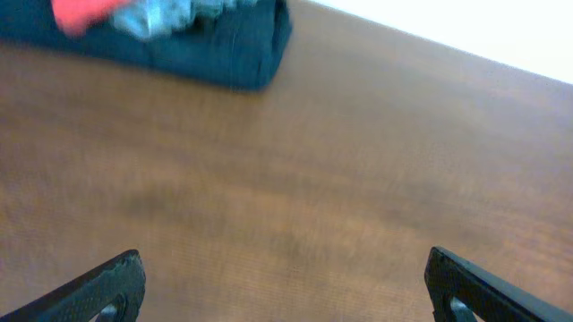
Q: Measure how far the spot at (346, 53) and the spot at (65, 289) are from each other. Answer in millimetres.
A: around 406 mm
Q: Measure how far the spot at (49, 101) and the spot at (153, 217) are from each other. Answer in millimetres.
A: around 137 mm
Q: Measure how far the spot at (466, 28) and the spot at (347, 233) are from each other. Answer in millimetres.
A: around 496 mm
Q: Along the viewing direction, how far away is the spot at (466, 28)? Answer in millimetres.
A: around 512 mm
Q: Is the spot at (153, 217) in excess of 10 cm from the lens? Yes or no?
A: yes
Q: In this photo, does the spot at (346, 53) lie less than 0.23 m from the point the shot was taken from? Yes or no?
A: no
